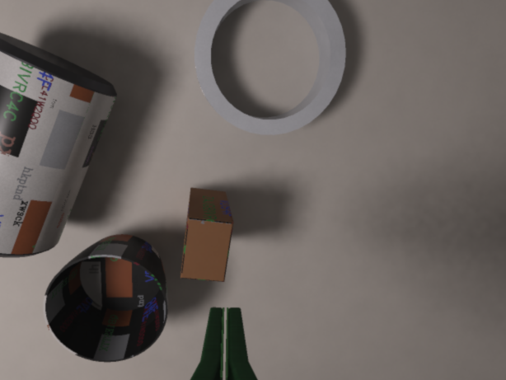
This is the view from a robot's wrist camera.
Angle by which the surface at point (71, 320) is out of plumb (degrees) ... 7°
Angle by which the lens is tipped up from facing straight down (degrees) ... 16°
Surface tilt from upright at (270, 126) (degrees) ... 90°
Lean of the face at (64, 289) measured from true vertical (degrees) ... 8°
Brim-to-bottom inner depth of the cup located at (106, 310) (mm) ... 48 mm
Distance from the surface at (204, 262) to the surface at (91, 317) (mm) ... 115 mm
